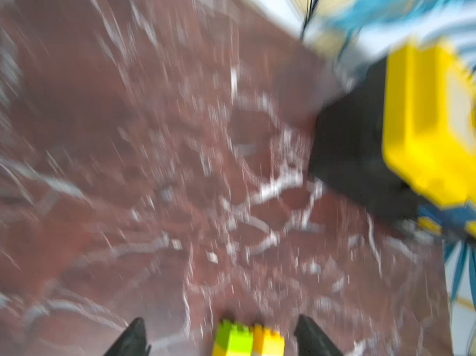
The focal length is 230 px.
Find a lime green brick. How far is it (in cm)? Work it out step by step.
Pixel: (234, 339)
Opposite edges: (216, 333), (252, 340)
Apparent size = √((252 − 216)² + (340 − 333)²) = 37 px
Actual size ≈ 4.2 cm
Depth = focal length × actual size ÷ apparent size = 230 × 4.2 ÷ 37 = 26.1 cm
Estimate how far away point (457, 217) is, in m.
0.34
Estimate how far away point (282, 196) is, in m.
0.37
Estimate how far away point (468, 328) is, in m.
0.56
